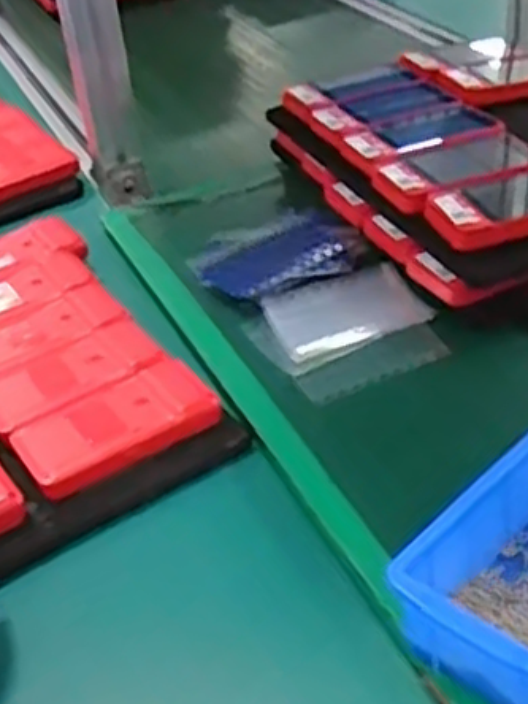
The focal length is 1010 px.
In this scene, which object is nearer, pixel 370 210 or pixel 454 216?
pixel 454 216

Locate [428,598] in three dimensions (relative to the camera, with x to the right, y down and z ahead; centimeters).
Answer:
(7.0, 10.4, 42.6)

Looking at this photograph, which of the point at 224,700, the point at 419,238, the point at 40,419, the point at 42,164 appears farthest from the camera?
the point at 42,164

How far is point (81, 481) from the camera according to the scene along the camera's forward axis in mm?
601

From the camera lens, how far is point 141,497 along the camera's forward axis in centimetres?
59.8

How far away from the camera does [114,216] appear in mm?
884

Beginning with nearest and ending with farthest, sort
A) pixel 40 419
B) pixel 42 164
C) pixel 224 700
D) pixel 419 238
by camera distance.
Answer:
pixel 224 700 < pixel 40 419 < pixel 419 238 < pixel 42 164

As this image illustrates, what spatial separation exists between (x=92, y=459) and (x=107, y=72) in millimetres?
405

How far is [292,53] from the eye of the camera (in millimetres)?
1384

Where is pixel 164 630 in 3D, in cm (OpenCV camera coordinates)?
(-5.5, 15.4, 56.2)

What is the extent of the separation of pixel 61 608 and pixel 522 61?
0.747 m

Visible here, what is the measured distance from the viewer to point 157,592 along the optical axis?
0.568 m

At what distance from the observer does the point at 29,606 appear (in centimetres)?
55.7

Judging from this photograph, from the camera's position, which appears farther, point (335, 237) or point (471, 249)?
point (335, 237)

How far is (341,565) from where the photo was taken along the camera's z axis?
567 mm

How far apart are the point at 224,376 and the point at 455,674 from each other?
0.280 metres

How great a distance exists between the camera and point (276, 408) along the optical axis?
0.636 m

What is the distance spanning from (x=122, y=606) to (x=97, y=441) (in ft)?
0.338

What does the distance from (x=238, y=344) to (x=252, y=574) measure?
0.571ft

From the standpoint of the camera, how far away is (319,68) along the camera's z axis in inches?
54.84

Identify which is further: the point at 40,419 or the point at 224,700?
the point at 40,419

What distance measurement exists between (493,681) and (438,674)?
29 millimetres

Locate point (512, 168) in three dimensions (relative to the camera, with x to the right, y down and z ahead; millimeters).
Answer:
(178, -131, 719)
